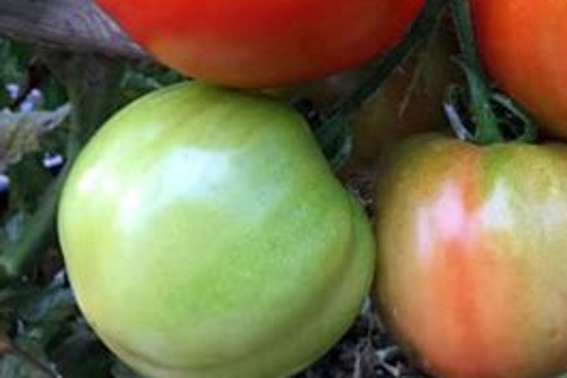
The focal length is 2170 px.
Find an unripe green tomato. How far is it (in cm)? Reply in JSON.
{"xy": [212, 240], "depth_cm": 46.7}
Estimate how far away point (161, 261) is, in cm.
46.4
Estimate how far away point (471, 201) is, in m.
0.482
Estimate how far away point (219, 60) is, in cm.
46.2
